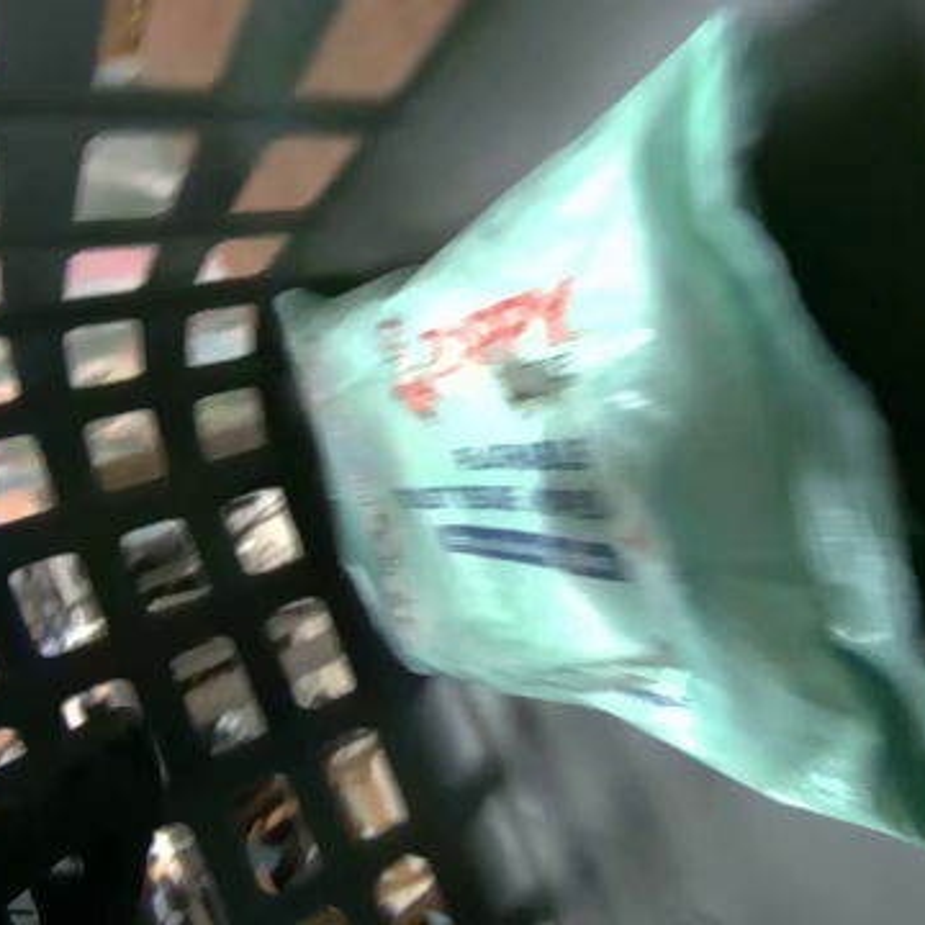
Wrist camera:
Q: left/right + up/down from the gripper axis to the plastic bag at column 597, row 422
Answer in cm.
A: 0.6 right, then 3.7 up
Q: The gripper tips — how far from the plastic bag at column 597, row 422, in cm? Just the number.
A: 3.9
